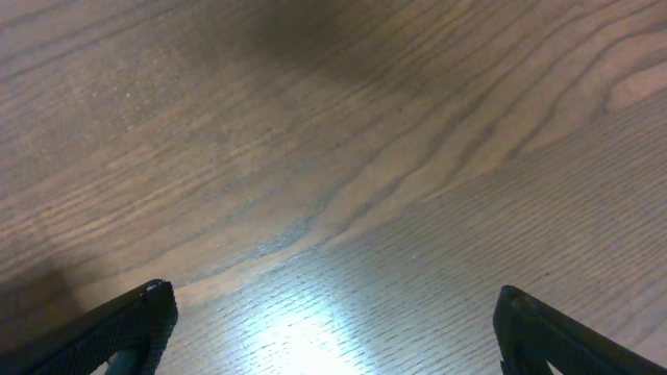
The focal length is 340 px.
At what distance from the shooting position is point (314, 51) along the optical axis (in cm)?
22.6

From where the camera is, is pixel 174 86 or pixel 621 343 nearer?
pixel 174 86

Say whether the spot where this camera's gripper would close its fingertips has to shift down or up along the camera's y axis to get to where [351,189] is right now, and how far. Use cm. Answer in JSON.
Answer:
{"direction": "up", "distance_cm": 3.3}

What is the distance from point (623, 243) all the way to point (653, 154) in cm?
6.6

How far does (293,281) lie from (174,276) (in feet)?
0.272

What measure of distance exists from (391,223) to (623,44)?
201mm

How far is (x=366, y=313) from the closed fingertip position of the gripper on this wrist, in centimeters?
15.7

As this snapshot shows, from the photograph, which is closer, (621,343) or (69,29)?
(69,29)

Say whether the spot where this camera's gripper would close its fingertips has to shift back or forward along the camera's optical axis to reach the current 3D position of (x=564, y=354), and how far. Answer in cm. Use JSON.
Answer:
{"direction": "back", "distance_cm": 2.7}

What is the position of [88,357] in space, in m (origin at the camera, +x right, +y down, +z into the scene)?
(-0.047, 0.033, 0.065)

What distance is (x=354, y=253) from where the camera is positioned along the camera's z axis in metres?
0.236

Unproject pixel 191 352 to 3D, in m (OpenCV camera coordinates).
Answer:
(-0.099, 0.119, 0.239)

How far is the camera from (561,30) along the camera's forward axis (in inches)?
8.98

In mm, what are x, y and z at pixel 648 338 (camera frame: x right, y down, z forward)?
(233, 111, 246)

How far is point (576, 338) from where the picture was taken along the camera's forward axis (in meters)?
0.066

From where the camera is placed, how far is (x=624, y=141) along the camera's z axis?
23.5 centimetres

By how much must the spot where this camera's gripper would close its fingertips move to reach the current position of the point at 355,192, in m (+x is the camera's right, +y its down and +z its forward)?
(0.018, -0.031, 0.138)

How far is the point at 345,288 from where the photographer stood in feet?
0.781

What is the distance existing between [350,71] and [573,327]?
19.4 centimetres

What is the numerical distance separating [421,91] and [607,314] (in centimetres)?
21.1

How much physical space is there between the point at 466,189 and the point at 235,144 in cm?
16.2

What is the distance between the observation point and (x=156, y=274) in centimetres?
23.4

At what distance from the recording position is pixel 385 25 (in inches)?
8.87

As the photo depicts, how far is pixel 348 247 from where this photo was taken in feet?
0.774
